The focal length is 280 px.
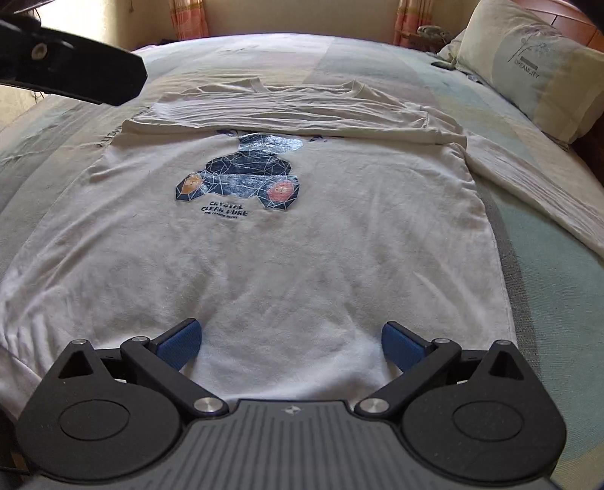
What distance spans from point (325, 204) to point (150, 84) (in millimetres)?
526

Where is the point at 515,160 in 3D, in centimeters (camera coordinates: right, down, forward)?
(31.9, -14.1, 28.8)

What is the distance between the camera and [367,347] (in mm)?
138

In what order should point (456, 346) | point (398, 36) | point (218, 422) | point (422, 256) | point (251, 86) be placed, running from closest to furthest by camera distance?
point (218, 422) → point (456, 346) → point (422, 256) → point (251, 86) → point (398, 36)

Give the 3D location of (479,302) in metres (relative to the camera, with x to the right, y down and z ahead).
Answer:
(0.123, 0.029, 0.154)

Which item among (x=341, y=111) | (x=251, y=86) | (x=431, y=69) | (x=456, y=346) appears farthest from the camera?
(x=431, y=69)

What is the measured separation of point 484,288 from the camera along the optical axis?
16.0 centimetres

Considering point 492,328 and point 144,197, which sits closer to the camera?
point 492,328

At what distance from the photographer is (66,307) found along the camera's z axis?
14.6 centimetres

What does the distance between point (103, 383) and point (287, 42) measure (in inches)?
42.80

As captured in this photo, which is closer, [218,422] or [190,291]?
[218,422]

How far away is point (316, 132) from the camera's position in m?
0.279

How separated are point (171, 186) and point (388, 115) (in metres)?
0.283

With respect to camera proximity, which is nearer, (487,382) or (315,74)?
(487,382)

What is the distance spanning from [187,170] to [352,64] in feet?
1.729

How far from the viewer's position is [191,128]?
292mm

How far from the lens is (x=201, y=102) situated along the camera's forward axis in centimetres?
35.7

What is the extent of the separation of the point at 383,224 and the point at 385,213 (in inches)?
0.55

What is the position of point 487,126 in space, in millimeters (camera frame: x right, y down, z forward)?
(338, -230, 361)

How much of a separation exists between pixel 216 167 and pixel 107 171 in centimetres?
13.1

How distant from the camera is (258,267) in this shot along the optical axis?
0.171 metres

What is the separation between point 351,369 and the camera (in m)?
0.128

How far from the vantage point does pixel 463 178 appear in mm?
228
